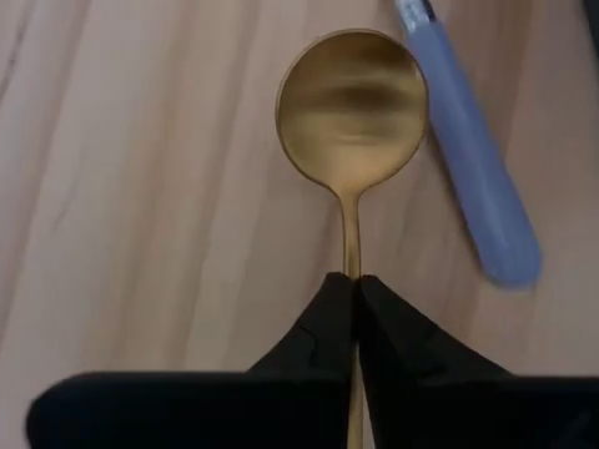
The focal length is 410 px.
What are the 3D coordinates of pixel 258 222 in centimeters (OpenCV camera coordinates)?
(-1.2, -0.1, 12.2)

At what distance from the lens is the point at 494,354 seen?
11.7cm

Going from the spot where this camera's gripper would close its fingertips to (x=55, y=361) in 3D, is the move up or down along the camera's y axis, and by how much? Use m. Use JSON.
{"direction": "down", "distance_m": 0.020}

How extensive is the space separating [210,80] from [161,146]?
0.082 ft

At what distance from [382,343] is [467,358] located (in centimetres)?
1.7

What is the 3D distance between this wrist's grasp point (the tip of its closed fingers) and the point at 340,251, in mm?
17

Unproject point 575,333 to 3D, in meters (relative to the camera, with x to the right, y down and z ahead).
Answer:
(0.084, 0.033, 0.116)

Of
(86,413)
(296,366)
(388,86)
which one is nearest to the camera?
(86,413)

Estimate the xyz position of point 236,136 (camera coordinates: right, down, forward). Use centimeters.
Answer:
(-1.9, -2.7, 12.4)

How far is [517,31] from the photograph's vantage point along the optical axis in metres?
0.123

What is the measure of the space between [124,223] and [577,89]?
14.5 centimetres

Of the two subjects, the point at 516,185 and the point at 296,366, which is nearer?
the point at 296,366

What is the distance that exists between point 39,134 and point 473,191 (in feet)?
0.428

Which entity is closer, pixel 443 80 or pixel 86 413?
pixel 86 413

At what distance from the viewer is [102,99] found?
126mm

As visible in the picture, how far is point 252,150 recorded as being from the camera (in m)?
0.123

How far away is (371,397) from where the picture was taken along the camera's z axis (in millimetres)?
84

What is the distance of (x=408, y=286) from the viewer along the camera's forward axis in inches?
4.69

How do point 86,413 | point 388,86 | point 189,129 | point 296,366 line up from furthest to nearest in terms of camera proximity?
point 189,129 > point 388,86 > point 296,366 > point 86,413

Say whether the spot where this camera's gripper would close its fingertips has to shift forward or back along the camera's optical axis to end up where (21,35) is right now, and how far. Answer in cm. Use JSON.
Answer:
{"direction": "forward", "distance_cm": 1.9}

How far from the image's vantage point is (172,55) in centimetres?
12.6

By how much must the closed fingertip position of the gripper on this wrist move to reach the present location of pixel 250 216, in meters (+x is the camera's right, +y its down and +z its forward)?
(-0.031, -0.023, 0.013)

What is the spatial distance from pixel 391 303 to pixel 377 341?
0.010 m

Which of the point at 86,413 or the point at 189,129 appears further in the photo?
the point at 189,129

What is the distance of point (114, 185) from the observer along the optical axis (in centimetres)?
12.4

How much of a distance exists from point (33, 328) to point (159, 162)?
0.061 metres

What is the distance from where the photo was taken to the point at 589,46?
122 mm
